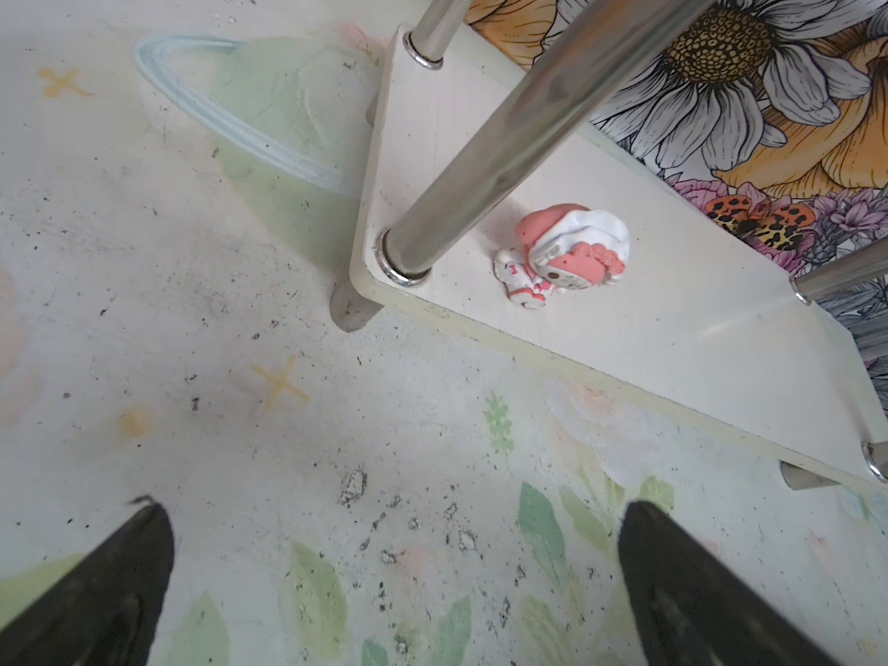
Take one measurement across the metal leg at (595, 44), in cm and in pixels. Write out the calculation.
Real span ~ 2.2 cm
Edges: (573, 21), (628, 78)
Span in pixels = sqrt((628 - 573)**2 + (78 - 21)**2) = 79 px
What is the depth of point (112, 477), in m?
0.183
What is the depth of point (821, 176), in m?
0.590
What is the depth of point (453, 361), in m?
0.295
